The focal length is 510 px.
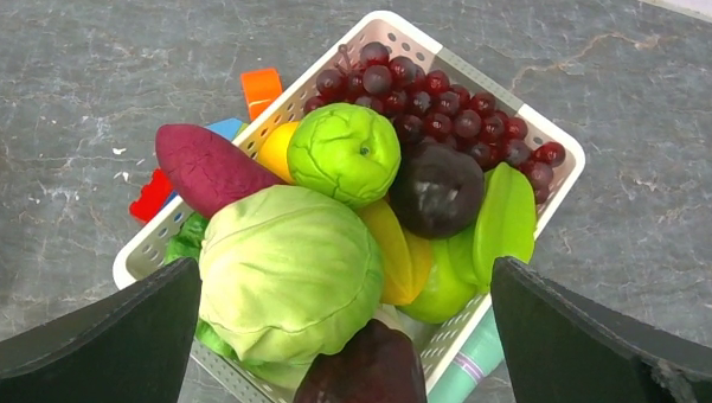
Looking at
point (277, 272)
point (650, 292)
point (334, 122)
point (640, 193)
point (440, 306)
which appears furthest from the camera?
point (640, 193)

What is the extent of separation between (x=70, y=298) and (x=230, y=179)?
0.628ft

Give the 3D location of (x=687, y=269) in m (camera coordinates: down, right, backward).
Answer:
(0.061, 0.297, -0.458)

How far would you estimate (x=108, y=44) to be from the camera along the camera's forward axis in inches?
18.96

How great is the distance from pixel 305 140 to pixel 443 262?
0.420ft

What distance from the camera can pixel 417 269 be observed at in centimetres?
31.4

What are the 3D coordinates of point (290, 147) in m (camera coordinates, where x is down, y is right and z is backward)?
(-0.032, -0.039, -0.310)

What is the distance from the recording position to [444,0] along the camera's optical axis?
542 millimetres

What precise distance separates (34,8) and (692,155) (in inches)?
25.79

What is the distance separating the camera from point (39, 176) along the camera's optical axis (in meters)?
0.43

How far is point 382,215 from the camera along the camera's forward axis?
0.33 metres

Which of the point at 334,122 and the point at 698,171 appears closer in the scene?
the point at 334,122

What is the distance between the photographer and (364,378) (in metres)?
0.26

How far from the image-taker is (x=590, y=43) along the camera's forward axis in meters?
0.54

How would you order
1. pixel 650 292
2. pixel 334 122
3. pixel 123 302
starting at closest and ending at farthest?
pixel 123 302
pixel 334 122
pixel 650 292

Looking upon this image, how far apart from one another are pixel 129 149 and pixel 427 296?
0.29 metres

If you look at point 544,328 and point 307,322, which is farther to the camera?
point 307,322

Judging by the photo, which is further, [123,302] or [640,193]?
[640,193]

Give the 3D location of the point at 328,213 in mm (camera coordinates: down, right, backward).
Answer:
(6, -14, -258)

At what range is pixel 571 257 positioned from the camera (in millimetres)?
451

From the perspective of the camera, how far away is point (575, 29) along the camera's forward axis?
0.55 m

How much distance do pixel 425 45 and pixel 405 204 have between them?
6.31 inches

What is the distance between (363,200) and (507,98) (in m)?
0.17
